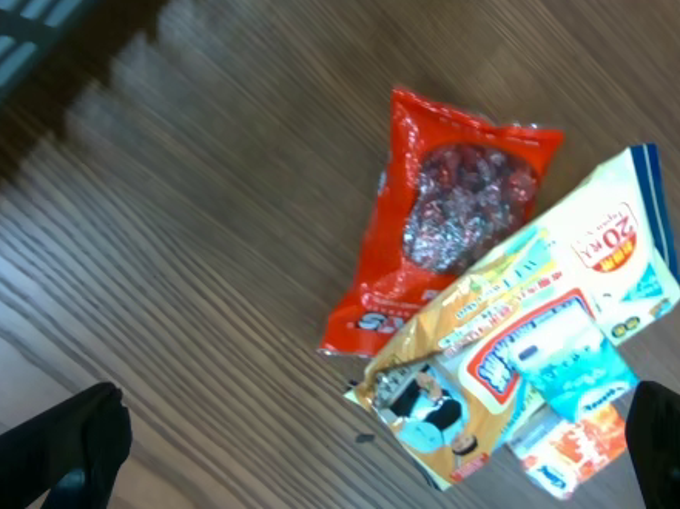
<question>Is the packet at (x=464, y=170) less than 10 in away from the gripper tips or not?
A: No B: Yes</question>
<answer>B</answer>
